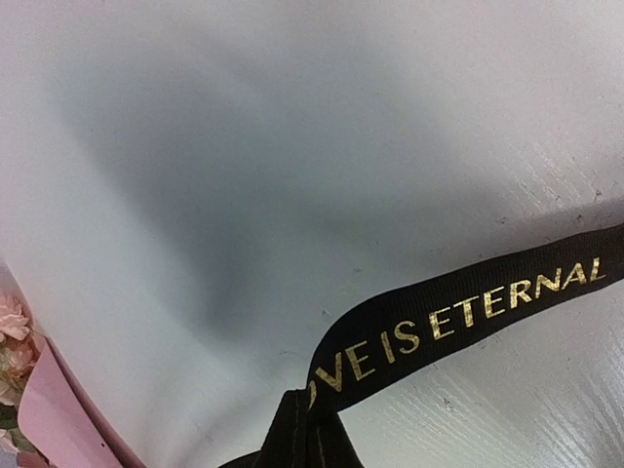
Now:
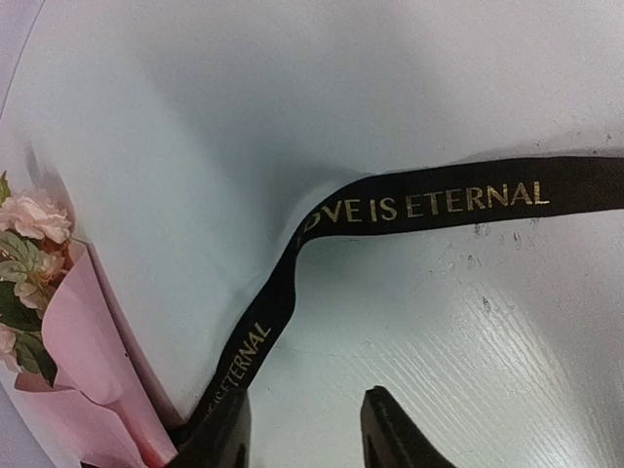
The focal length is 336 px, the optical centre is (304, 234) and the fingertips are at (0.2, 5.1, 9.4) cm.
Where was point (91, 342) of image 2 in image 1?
[66, 439]
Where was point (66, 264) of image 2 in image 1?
[35, 355]
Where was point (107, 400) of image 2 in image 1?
out of view
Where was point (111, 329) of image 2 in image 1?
[84, 421]
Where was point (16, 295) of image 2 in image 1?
out of view
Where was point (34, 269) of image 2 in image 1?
[3, 369]
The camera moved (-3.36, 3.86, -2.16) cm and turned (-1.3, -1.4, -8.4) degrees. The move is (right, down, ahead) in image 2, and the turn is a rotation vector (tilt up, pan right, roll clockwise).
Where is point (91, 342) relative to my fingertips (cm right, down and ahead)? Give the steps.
In image 1: (66, 439)
Lens distortion: too large to triangulate
Depth ≈ 19.4 cm
Right of the camera ≈ -14.9 cm
Down from the camera ≈ 7.5 cm
From the fingertips = (right, down, depth) - fingertips = (-14.9, 7.5, 19.4) - (0.2, 5.1, 9.4) = (-15.1, 2.4, 10.0) cm
Would the fingertips close on that exact spot? no
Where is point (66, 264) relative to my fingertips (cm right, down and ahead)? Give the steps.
In image 1: (35, 355)
Lens distortion: too large to triangulate
Depth ≈ 22.9 cm
Right of the camera ≈ -19.6 cm
Down from the camera ≈ 2.5 cm
From the fingertips = (right, down, depth) - fingertips = (-19.6, 2.5, 22.9) - (0.2, 5.1, 9.4) = (-19.8, -2.6, 13.5) cm
Would the fingertips close on that exact spot? no
